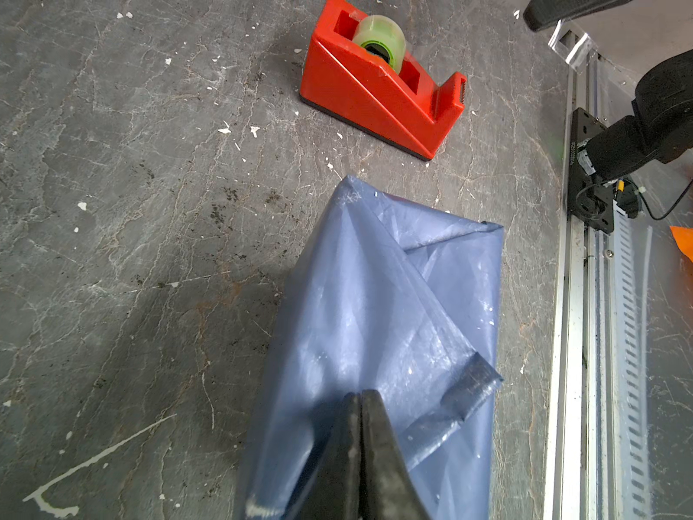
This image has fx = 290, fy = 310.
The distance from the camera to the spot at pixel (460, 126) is 344 millimeters.
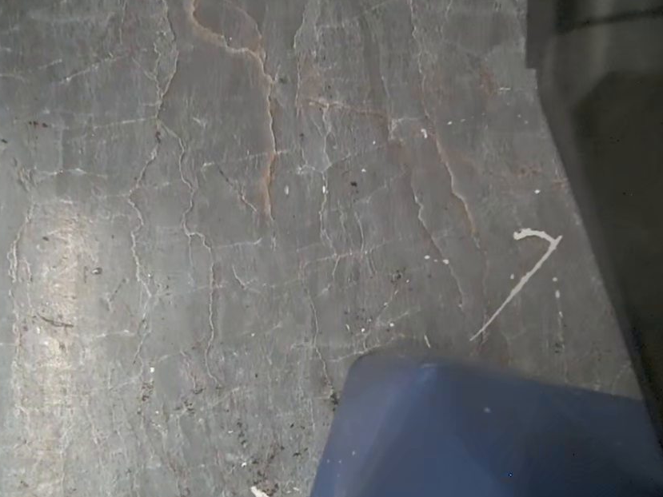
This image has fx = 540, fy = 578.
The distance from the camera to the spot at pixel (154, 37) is 283 millimeters.
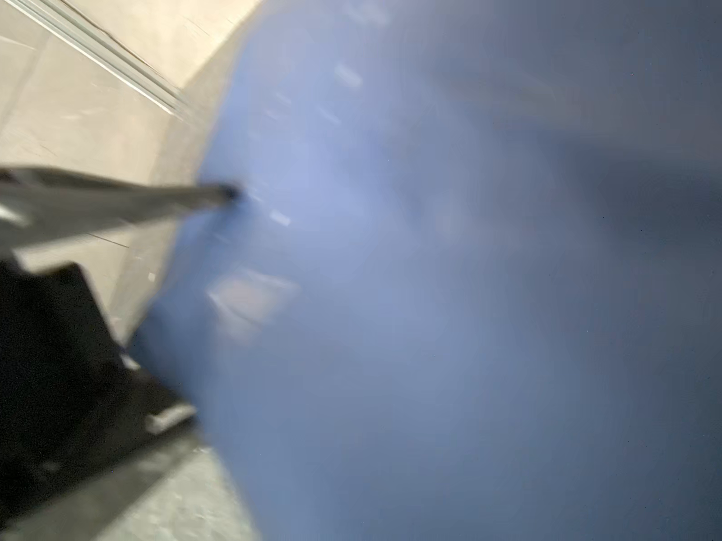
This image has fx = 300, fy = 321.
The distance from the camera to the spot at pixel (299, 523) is 59 millimeters.
